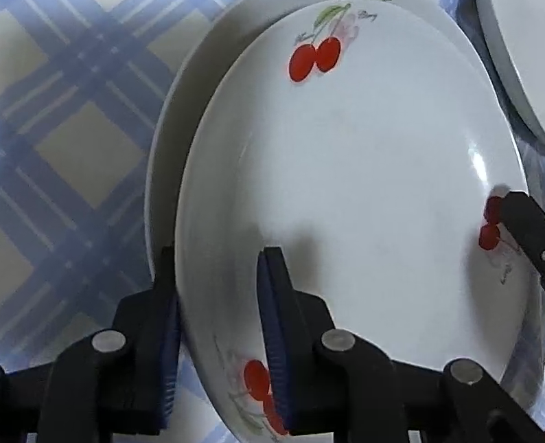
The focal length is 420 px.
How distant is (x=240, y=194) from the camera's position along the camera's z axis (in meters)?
0.126

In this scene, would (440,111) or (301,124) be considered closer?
(301,124)

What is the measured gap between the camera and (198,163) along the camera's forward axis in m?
0.107

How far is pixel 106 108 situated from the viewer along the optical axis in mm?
136

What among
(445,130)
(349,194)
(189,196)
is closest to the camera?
(189,196)

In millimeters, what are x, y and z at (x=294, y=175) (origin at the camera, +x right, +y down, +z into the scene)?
(7, -15, 141)

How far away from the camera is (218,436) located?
0.161m

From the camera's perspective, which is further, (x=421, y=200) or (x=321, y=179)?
(x=421, y=200)

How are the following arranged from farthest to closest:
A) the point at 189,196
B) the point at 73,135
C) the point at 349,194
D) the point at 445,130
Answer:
the point at 445,130
the point at 349,194
the point at 73,135
the point at 189,196

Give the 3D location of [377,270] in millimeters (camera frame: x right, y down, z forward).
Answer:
(41, 20, 161)

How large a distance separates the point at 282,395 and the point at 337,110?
0.104 m

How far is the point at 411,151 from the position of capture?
16.7 centimetres

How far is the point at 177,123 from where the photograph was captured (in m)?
0.120

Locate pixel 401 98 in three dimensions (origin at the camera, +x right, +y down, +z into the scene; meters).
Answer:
(0.053, -0.048, 0.161)

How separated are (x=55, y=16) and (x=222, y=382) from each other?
0.135 metres

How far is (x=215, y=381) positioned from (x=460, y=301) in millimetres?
121

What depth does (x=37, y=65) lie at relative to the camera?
0.123 meters

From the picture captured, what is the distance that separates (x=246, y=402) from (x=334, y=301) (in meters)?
0.052

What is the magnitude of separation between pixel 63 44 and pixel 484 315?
21.2cm

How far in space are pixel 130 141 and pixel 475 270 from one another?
160mm

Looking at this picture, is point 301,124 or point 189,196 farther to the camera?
point 301,124

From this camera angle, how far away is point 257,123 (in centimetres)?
12.7

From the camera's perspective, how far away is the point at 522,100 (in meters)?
0.203
